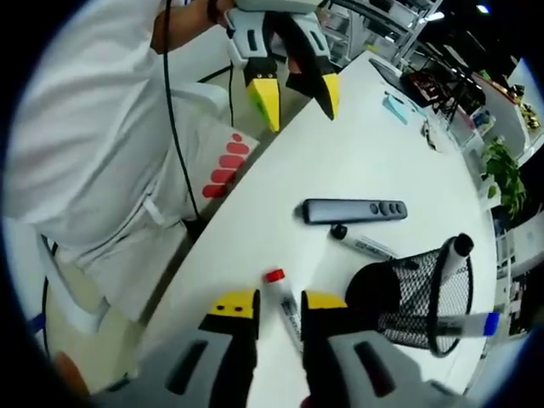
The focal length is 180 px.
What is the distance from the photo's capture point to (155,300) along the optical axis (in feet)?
0.648

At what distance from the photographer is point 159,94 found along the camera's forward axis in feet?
0.535

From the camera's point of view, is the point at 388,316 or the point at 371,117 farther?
the point at 371,117

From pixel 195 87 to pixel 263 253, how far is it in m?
0.421

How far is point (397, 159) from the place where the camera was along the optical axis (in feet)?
0.836

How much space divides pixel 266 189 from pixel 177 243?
0.201 meters

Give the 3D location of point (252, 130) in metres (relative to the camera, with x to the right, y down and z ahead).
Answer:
(-0.199, -0.524, 1.188)

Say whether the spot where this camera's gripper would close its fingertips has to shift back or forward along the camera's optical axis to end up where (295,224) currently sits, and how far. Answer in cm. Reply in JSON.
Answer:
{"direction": "forward", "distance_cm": 3.3}

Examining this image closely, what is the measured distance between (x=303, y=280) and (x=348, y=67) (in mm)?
590

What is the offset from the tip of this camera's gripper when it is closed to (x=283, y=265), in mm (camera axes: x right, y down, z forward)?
(-8, -4, 16)

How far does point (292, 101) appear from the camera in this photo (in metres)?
1.313

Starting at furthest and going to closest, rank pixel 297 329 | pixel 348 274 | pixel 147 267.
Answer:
1. pixel 147 267
2. pixel 348 274
3. pixel 297 329

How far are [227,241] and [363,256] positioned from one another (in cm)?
13.4

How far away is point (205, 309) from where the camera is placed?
114mm

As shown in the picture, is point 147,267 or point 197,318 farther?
point 147,267

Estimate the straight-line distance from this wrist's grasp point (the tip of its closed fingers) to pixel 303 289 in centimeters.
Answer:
2.2

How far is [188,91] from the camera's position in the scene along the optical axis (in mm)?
319

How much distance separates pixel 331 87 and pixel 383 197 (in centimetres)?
14.9

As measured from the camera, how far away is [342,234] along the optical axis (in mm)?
157

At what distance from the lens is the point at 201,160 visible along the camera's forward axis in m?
0.300

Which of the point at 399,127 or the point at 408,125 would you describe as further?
the point at 408,125

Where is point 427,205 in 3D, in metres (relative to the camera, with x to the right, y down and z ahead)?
(0.258, 0.002, 0.236)

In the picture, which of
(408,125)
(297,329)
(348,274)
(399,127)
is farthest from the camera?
(408,125)

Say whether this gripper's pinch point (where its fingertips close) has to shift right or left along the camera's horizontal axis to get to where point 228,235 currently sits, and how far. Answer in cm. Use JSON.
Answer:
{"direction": "left", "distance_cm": 5.4}

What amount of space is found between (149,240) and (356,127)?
383mm

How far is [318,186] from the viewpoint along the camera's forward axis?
184mm

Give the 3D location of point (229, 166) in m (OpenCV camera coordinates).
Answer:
(-0.095, -0.072, 0.325)
